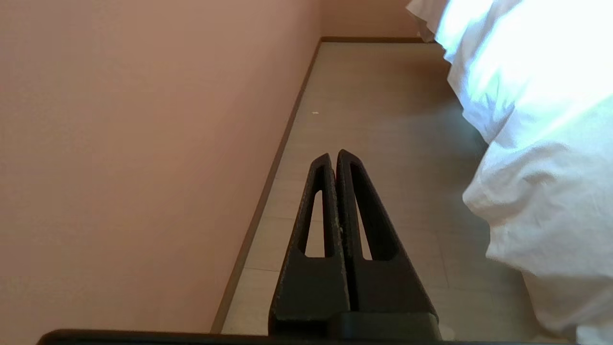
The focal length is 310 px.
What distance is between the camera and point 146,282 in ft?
1.531

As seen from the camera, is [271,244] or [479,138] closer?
[271,244]

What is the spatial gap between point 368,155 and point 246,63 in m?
0.635

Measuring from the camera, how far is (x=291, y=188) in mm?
1132

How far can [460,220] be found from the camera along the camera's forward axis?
0.994 meters

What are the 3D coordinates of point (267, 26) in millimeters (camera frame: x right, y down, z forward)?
(-149, -486, 1011)

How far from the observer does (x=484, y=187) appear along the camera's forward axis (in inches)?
22.75

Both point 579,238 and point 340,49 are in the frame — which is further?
point 340,49

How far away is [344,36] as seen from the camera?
8.172ft

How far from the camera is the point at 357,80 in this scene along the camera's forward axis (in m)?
1.889

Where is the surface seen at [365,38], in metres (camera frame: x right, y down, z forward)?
(0.405, -1.093, 2.485)

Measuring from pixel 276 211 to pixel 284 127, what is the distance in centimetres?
43.2

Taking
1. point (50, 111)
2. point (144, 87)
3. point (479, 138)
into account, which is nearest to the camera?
point (50, 111)

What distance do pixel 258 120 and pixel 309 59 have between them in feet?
3.498

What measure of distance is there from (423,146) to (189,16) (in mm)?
1047

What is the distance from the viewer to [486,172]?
576mm

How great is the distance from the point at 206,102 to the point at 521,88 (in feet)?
1.968

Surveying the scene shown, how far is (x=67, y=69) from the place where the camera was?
1.040 ft

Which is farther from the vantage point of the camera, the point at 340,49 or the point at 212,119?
the point at 340,49

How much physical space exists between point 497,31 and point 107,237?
919mm

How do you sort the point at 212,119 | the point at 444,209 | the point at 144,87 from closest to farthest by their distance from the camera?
the point at 144,87 → the point at 212,119 → the point at 444,209

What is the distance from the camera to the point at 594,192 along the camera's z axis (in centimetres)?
43.9

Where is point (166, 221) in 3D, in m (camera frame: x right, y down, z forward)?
(-0.242, 0.074, 0.511)
